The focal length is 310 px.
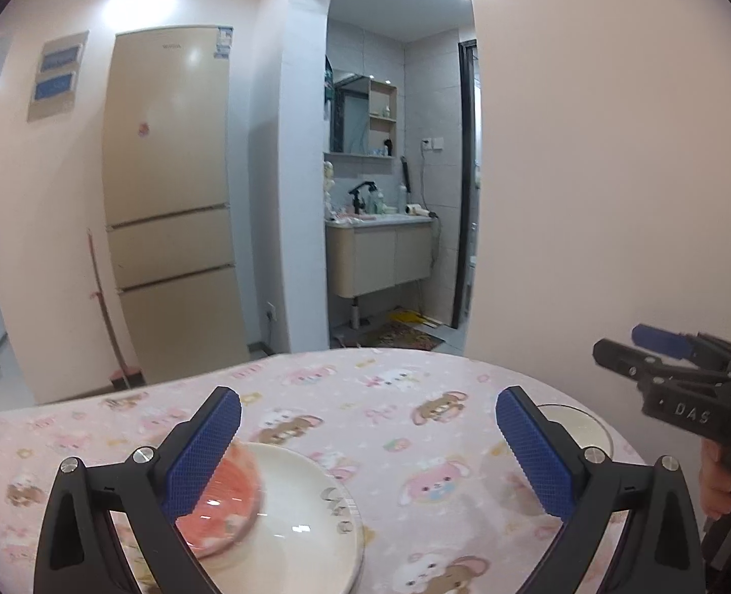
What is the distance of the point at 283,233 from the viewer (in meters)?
1.390

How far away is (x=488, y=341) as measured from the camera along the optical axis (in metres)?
0.649

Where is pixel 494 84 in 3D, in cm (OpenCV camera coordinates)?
(25.7, -42.5, 47.7)

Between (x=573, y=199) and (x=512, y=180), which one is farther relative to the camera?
(x=512, y=180)

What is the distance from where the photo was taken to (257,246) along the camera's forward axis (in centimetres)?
165.8

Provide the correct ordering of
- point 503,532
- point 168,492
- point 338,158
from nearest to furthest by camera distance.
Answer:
point 168,492 → point 503,532 → point 338,158

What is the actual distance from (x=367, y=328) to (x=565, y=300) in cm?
183.7

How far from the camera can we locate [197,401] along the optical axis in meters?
0.391

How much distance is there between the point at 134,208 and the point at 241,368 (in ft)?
2.869

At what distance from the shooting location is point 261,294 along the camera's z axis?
5.784ft

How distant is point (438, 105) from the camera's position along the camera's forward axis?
1887mm

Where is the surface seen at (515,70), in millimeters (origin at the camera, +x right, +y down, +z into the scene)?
(288, -440, 432)

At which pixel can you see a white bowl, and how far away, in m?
(298, 529), 0.216 m

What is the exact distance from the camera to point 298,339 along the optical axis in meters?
1.609

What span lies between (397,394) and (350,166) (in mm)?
1866

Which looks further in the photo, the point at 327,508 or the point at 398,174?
the point at 398,174

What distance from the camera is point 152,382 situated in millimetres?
1073

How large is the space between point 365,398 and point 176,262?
3.278 feet
